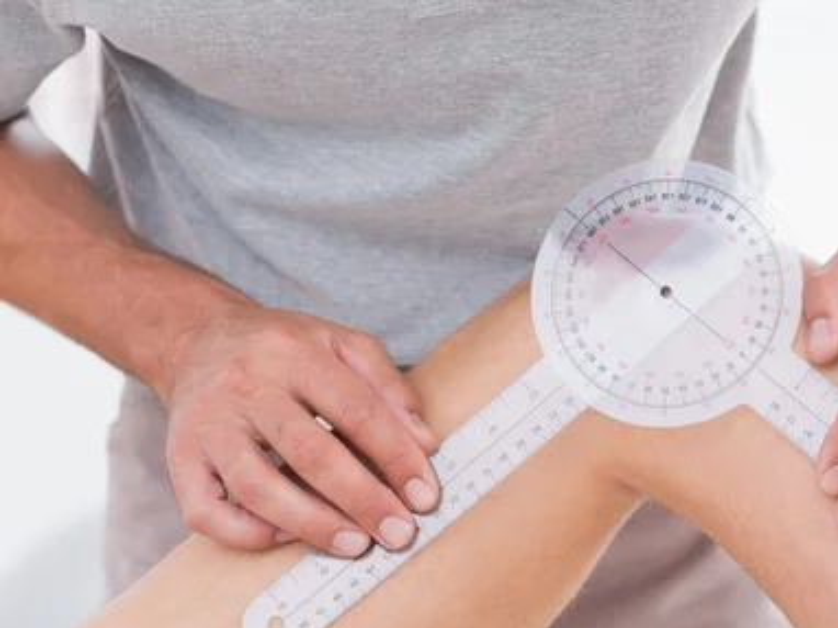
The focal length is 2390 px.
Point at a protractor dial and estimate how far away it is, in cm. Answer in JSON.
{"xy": [665, 293], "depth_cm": 109.3}
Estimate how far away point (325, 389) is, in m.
1.099
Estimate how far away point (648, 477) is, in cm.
110.2
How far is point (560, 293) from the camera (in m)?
1.095
